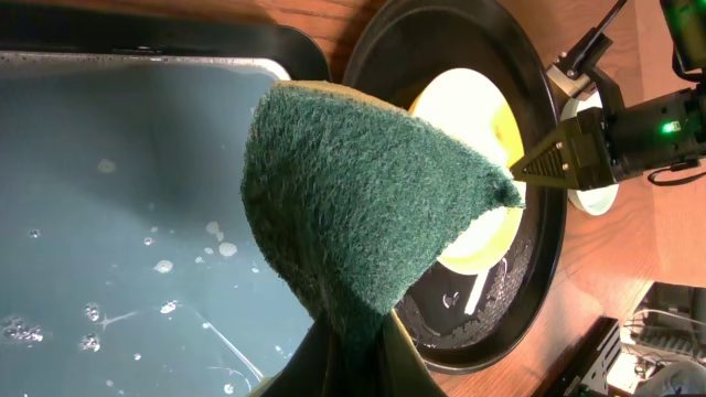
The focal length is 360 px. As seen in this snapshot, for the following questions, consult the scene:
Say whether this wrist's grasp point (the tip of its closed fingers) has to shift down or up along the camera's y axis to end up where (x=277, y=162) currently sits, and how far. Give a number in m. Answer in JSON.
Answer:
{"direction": "up", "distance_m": 0.043}

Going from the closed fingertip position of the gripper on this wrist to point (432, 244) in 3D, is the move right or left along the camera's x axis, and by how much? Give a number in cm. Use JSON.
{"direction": "right", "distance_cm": 1.9}

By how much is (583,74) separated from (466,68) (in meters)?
0.105

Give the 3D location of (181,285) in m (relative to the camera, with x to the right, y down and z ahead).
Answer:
(-0.095, 0.047, 0.193)

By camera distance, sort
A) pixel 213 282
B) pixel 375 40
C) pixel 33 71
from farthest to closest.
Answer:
1. pixel 375 40
2. pixel 213 282
3. pixel 33 71

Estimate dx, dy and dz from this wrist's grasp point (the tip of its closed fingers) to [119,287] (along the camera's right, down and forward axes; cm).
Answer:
(-11.6, 1.0, 8.0)

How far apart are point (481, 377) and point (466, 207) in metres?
0.351

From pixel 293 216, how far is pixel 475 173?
0.046 meters

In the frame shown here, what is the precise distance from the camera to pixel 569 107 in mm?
479

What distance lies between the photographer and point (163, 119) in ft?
0.620

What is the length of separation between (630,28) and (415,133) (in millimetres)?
873

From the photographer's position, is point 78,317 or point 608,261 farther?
point 608,261

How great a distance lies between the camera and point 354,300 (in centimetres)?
8.0

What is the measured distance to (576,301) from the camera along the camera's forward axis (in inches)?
20.35

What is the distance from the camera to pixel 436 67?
336 millimetres

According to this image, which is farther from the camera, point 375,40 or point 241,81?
point 375,40

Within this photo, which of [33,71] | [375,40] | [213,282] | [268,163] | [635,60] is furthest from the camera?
[635,60]

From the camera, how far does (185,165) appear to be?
0.642 ft

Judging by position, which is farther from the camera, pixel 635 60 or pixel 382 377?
pixel 635 60

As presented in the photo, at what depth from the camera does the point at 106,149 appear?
0.568 feet

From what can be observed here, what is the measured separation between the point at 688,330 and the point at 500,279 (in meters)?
2.643

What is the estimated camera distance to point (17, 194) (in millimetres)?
153

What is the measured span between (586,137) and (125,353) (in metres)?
0.350

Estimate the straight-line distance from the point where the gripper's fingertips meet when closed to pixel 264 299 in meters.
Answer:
0.140

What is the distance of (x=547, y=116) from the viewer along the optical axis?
44.5 cm

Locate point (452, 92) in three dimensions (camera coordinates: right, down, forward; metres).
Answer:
(0.091, -0.101, 0.337)

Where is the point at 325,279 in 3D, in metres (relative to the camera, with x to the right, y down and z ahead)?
(-0.007, 0.019, 0.083)
